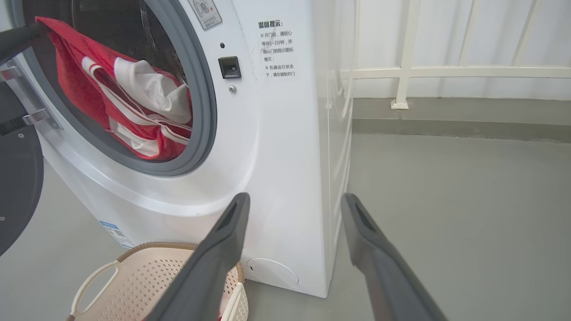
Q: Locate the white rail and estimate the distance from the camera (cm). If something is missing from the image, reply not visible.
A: 409,73, 83.7 centimeters
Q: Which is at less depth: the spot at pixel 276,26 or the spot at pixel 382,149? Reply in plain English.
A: The spot at pixel 276,26.
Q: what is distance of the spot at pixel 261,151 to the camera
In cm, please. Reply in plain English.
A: It's roughly 26.2 centimeters from the lens.
